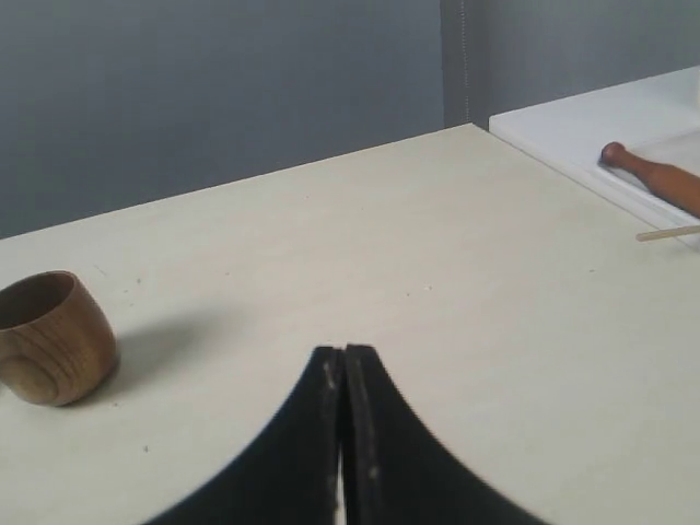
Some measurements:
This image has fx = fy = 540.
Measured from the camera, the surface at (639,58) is 44.3 in away.
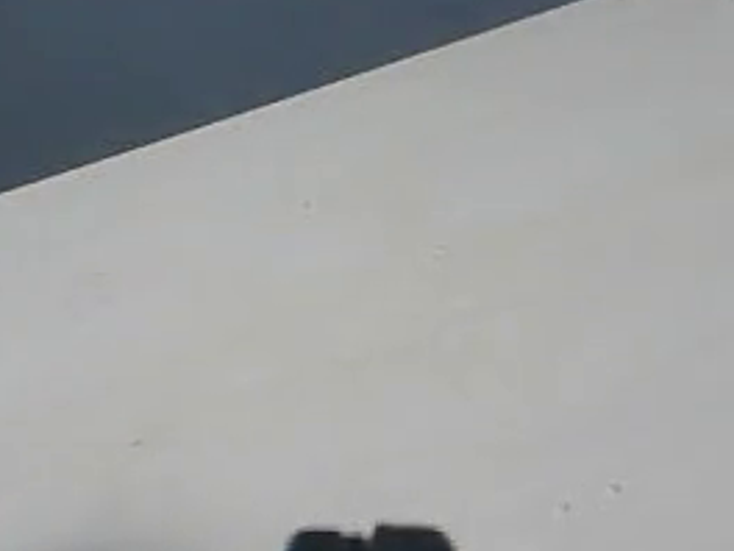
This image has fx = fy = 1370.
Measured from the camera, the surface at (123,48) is 37.2 in away.
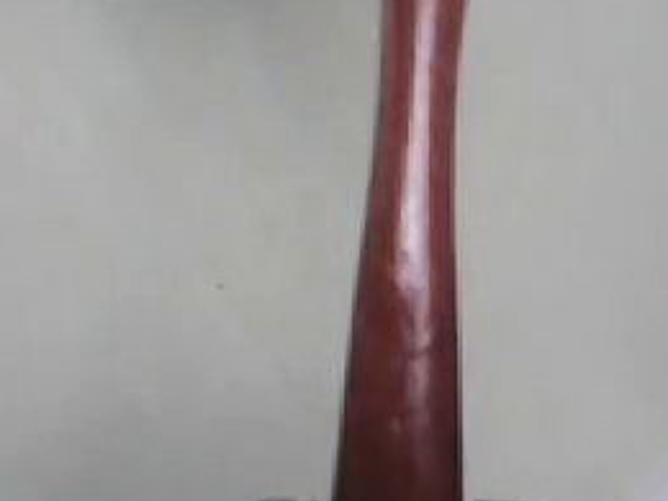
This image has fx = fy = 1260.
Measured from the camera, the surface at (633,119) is 15.9 in away.
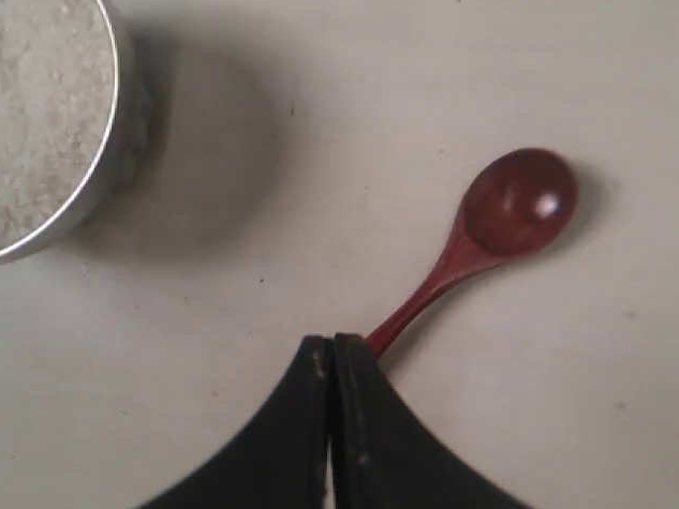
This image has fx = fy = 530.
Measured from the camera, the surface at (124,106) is 7.7 in away.
